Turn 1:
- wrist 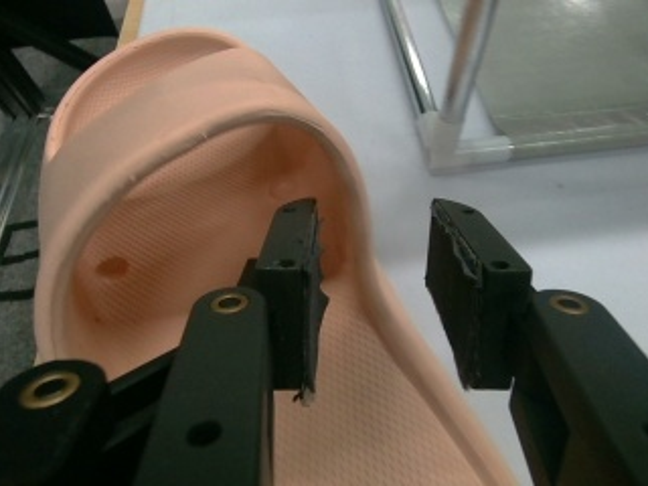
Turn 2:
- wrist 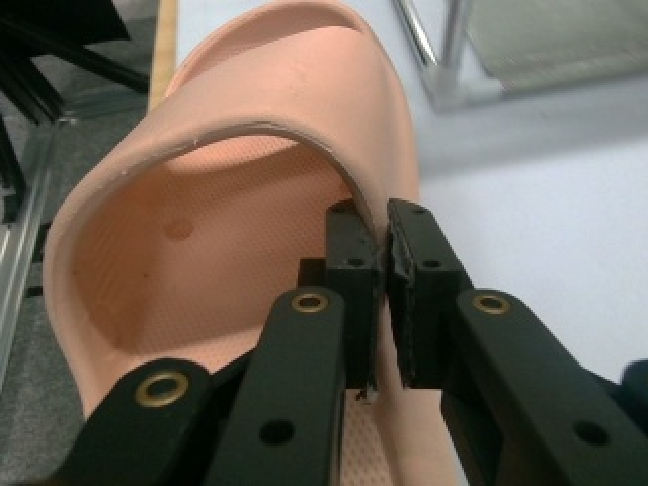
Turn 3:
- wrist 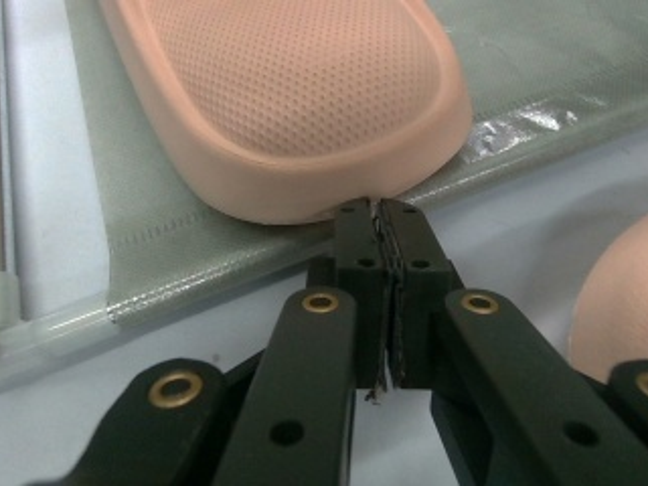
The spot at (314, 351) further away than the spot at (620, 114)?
no
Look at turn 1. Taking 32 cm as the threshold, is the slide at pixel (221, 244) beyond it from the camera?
no
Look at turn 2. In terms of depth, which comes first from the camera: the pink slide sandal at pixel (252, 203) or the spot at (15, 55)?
the pink slide sandal at pixel (252, 203)
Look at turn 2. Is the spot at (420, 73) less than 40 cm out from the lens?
yes
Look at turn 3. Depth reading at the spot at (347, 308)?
7.3 cm
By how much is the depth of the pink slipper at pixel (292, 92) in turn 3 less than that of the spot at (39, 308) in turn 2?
91.0 cm
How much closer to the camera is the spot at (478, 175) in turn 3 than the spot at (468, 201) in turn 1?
5.5 cm
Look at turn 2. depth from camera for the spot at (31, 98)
120.5 cm
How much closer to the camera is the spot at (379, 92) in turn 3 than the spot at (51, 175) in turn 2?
108.2 cm
